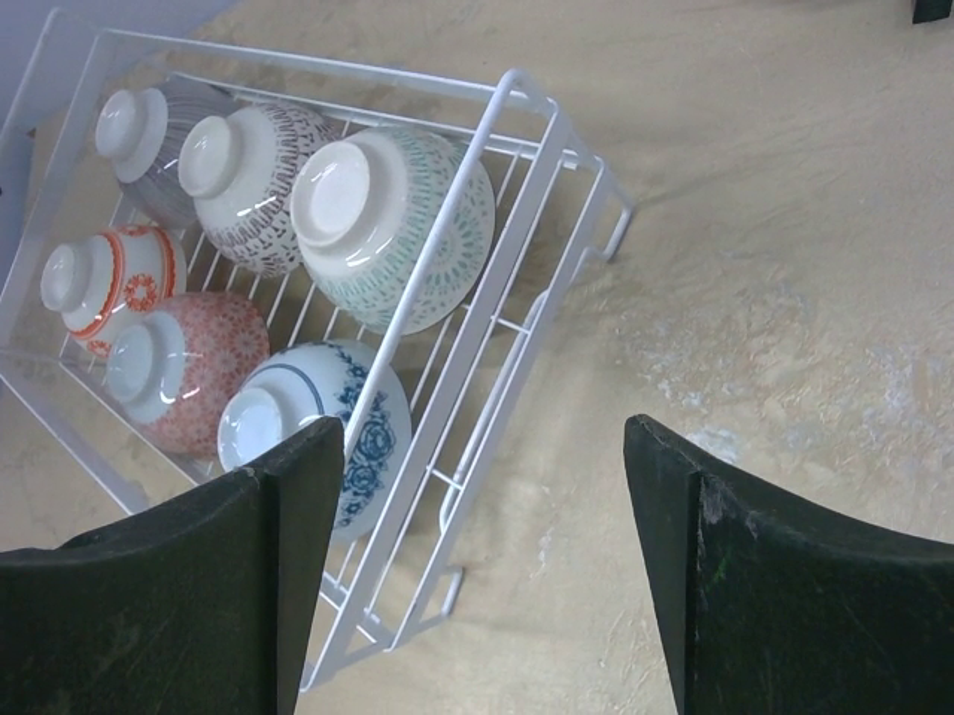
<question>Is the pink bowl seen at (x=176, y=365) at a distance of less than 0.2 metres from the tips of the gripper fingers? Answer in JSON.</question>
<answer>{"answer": false}</answer>
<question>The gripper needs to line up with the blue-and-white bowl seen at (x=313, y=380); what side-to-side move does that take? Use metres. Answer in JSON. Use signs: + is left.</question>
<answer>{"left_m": 0.086}</answer>
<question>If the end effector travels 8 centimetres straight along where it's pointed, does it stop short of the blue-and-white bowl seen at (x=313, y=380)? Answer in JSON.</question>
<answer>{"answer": true}</answer>
